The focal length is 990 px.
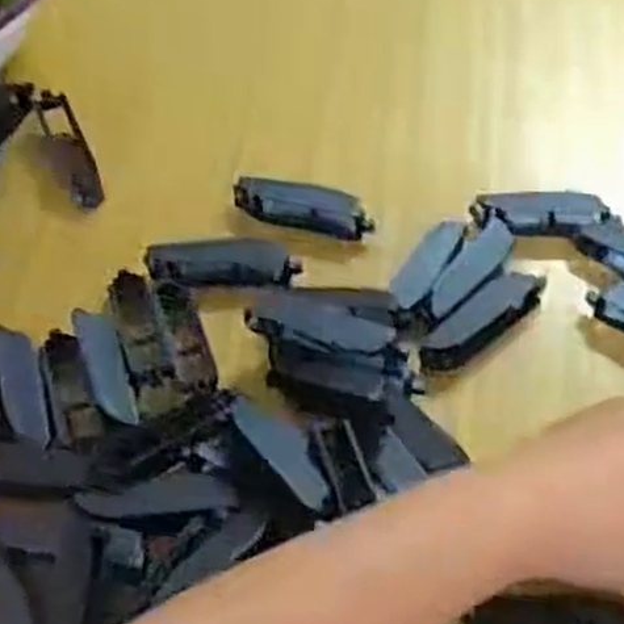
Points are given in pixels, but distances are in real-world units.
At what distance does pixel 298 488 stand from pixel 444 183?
0.739 ft

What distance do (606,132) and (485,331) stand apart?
0.598 feet

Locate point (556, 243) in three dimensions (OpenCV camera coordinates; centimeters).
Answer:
(12.5, -3.5, 50.1)

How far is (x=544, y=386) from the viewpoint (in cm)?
46.5

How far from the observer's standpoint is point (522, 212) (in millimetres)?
513

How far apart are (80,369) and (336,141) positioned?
7.97 inches

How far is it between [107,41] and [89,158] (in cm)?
11.0

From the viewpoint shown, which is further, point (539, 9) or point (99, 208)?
point (539, 9)

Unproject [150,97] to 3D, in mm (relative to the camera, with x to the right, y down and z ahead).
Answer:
(-91, -123, 597)

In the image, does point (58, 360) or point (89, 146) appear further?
point (89, 146)

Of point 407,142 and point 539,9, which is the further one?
point 539,9

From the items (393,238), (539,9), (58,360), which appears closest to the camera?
(58,360)

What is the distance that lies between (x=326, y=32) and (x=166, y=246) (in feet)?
0.684

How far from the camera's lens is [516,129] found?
0.578 m

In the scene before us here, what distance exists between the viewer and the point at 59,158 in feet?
1.836

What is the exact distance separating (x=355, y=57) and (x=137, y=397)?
0.915ft

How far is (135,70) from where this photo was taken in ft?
2.024

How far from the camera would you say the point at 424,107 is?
58.7cm

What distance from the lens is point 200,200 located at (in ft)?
1.780

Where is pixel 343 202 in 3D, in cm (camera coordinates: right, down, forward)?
(1.7, -5.6, 51.9)

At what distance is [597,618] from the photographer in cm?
37.5

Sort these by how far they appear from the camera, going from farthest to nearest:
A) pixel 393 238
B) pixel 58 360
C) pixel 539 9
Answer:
pixel 539 9 > pixel 393 238 > pixel 58 360

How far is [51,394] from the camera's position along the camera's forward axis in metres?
0.460
